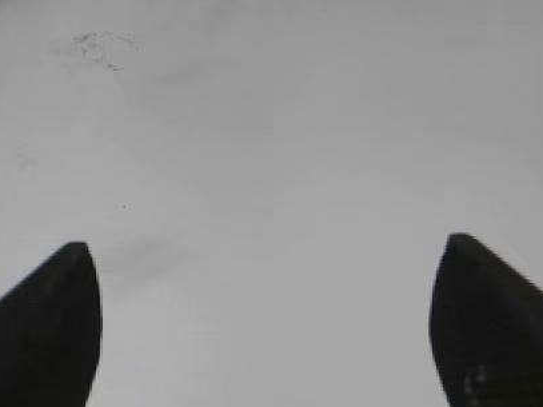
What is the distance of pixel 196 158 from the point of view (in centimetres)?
41.3

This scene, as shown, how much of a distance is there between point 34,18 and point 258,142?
212 millimetres

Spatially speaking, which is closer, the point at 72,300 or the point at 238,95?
the point at 72,300

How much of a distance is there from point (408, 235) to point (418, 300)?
4.1 cm

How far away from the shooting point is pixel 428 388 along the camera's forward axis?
0.329m

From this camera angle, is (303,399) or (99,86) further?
(99,86)

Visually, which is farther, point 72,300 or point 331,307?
point 331,307

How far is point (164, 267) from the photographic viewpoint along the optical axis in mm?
370

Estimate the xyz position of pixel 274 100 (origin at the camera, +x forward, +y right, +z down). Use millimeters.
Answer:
(439, 2, -70)

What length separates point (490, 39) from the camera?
0.467 metres

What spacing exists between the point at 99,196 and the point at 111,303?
0.072 m

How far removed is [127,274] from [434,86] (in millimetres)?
237

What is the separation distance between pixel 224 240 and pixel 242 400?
91 mm

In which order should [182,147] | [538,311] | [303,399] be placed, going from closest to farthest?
[538,311], [303,399], [182,147]

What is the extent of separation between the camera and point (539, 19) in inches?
18.77

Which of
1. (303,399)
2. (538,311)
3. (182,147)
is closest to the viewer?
(538,311)

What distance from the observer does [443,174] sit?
40.2 centimetres

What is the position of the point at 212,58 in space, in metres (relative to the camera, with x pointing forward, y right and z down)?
(0.464, -0.042, -0.104)

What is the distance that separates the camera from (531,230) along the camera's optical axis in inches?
14.89

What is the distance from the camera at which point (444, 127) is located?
422 mm

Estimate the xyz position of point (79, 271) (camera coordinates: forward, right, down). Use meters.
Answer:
(0.105, -0.030, 0.011)

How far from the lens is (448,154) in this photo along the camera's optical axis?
1.347 feet

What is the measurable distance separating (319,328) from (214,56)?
0.713ft
